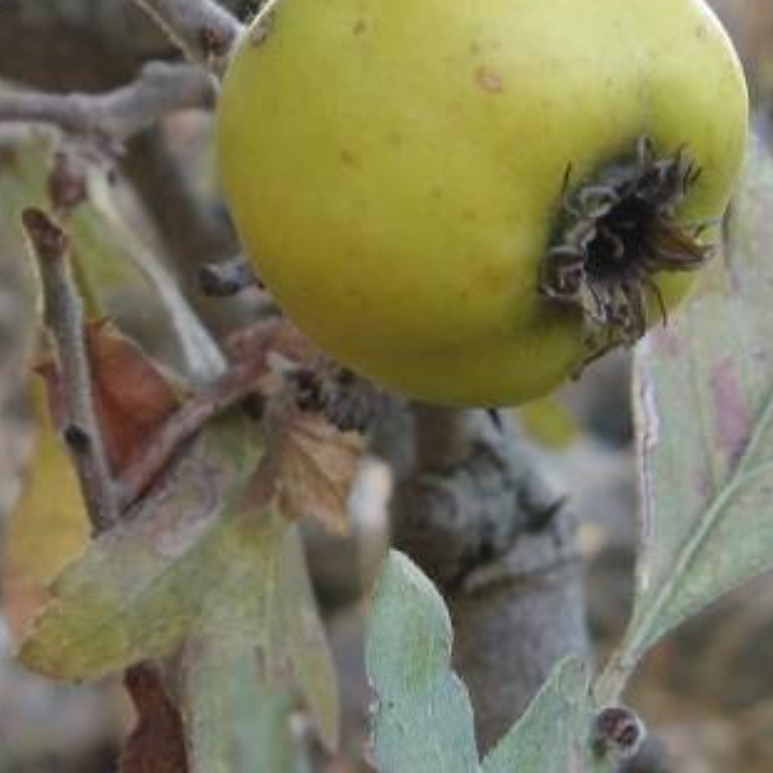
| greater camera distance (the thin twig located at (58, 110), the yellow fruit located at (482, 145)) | the thin twig |
